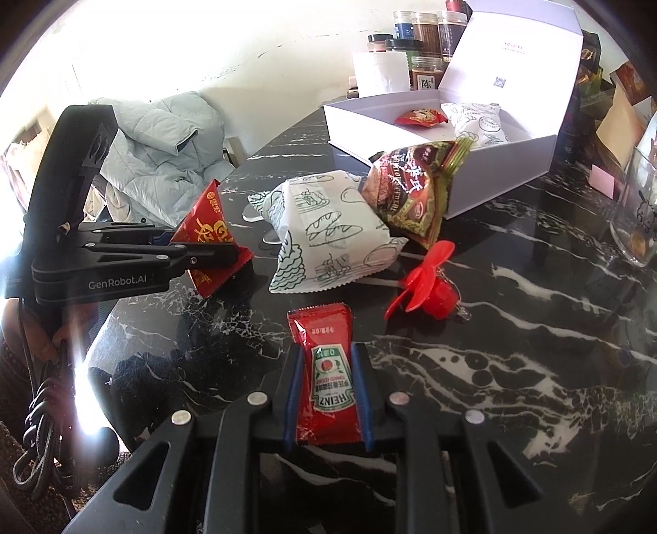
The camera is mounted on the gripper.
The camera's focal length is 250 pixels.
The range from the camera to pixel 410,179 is 15 centimetres.
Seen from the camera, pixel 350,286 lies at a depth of 17 centimetres.
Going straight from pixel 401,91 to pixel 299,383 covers 43 centimetres.
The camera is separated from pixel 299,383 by 9 centimetres.
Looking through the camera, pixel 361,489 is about 9 centimetres away.
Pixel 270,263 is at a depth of 19 centimetres.
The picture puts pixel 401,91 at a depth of 30 centimetres.
